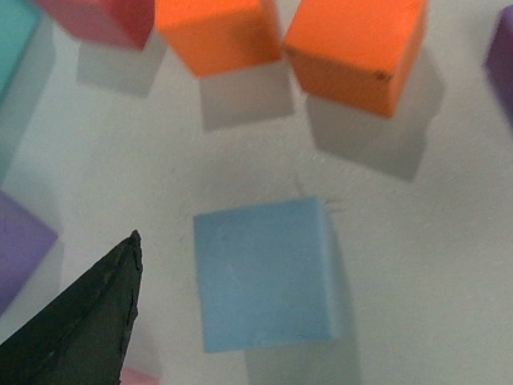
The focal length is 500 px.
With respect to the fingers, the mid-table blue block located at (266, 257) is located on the left.
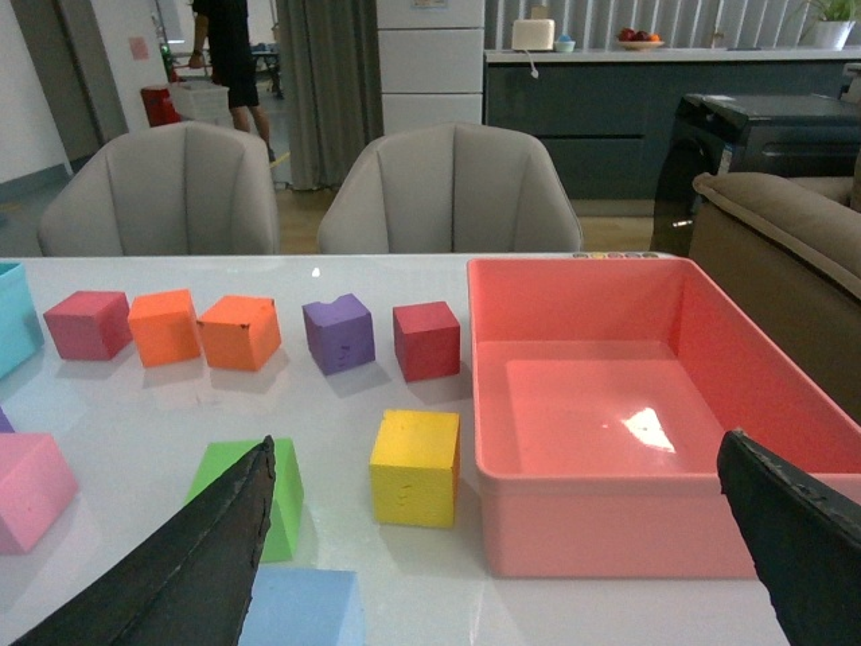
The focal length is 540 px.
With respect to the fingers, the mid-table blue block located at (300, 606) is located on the left.
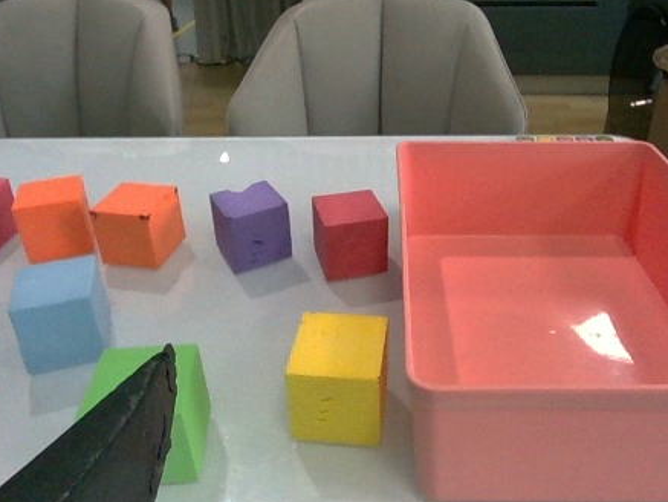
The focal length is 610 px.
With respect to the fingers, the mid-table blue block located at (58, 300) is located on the left.
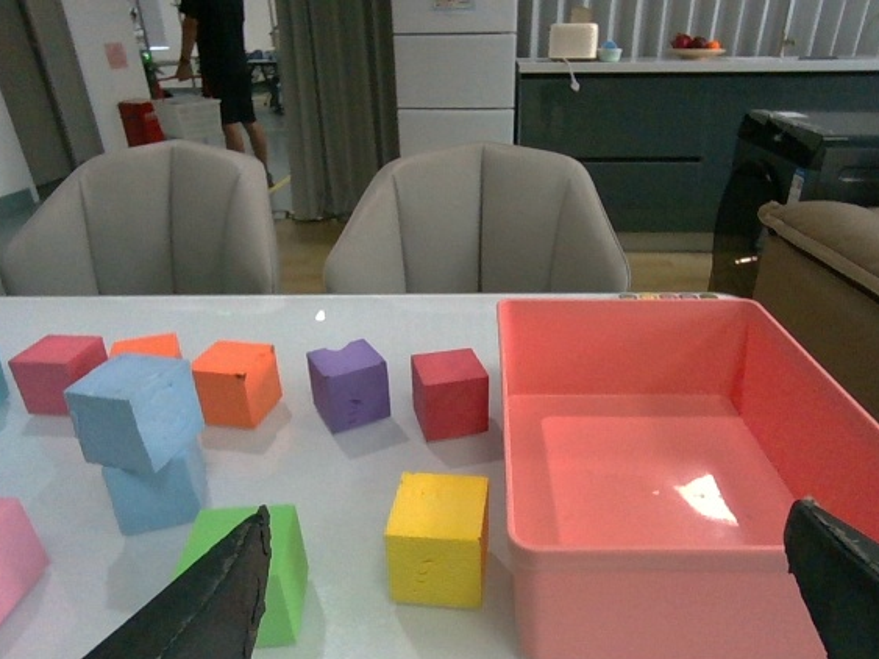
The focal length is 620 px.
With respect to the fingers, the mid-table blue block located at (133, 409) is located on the left.
